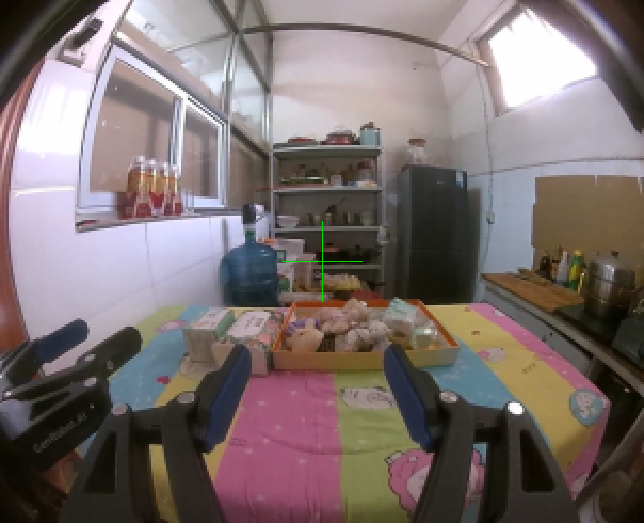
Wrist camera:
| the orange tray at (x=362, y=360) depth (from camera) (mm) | 353 |
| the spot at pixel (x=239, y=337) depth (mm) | 354 |
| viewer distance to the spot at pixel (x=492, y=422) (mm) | 60 |
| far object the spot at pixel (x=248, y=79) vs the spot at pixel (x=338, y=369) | spot at pixel (x=248, y=79) |
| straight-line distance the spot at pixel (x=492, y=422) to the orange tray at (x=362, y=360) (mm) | 300 |
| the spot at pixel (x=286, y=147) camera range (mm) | 1972 |
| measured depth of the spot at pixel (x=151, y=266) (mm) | 621 |
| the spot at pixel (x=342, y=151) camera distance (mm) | 2071 |
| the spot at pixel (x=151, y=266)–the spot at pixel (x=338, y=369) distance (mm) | 622 |
